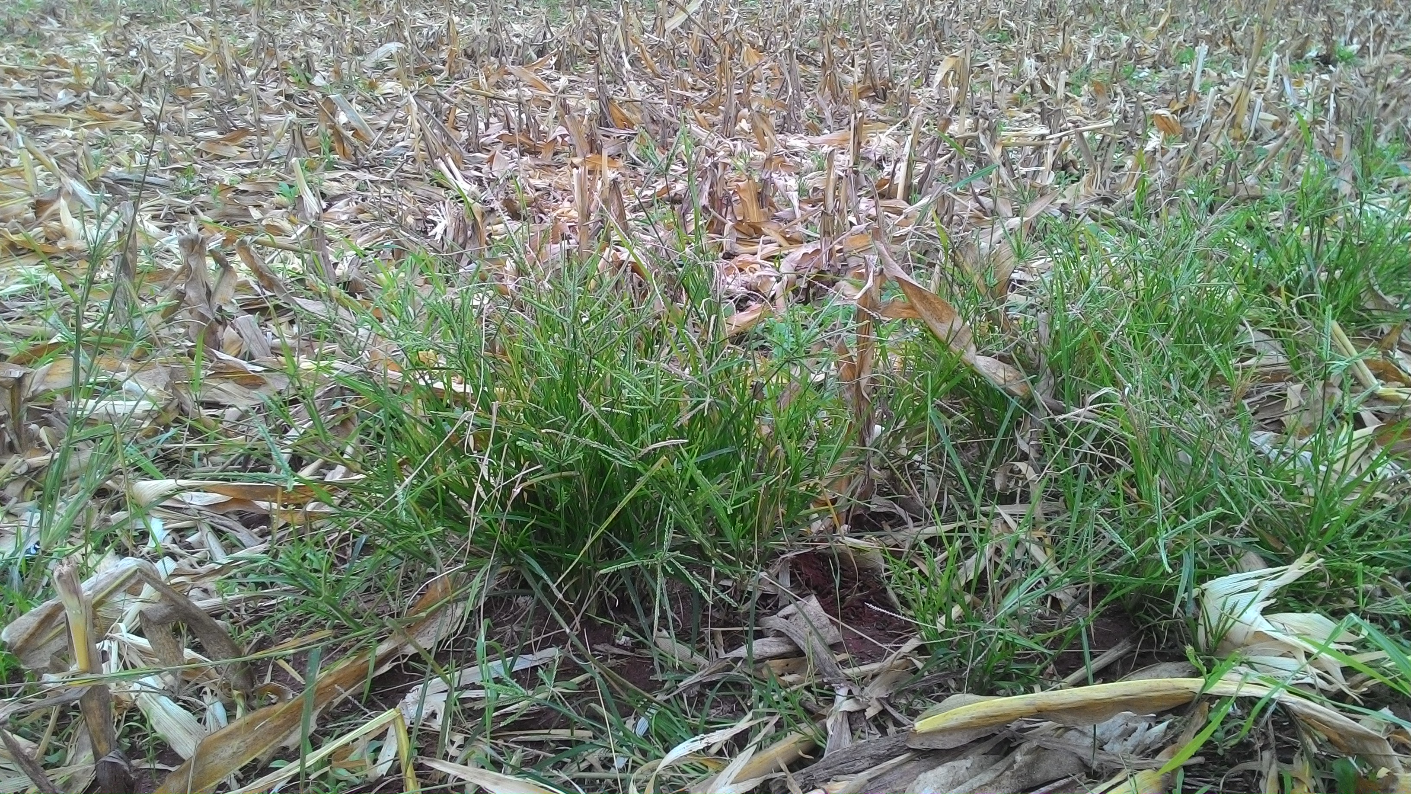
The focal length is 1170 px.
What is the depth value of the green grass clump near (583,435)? 1.38 metres
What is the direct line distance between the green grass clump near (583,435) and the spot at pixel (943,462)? 0.52 metres
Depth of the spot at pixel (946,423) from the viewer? 1.60 metres
